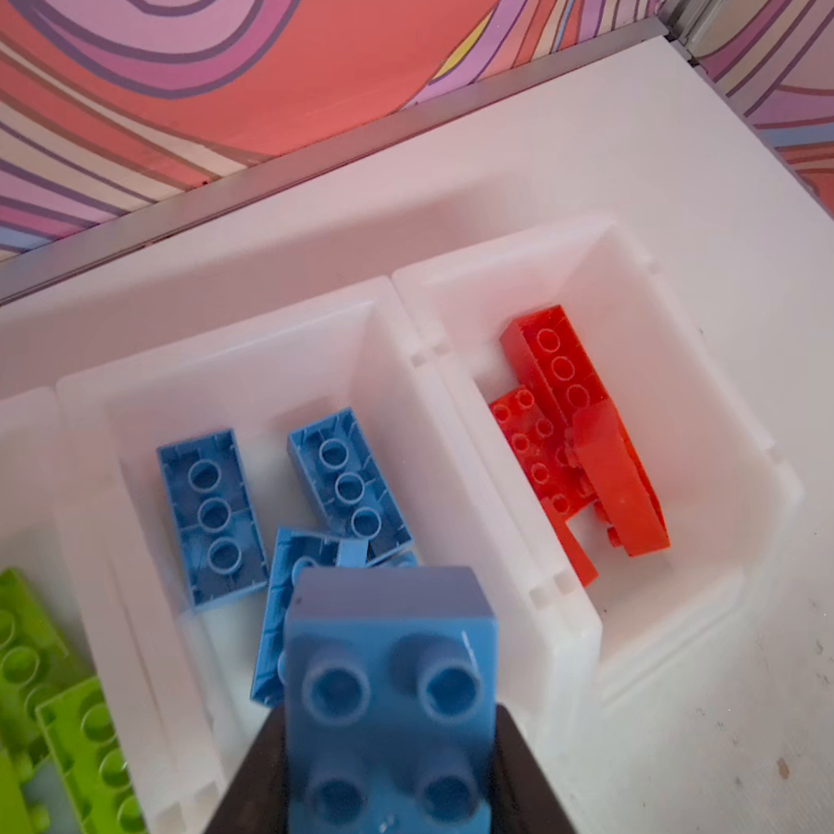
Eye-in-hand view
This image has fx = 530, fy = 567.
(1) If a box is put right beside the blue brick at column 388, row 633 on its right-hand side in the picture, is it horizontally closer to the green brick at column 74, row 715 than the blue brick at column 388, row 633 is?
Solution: No
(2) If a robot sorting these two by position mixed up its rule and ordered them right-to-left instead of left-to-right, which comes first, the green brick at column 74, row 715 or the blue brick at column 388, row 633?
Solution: The blue brick
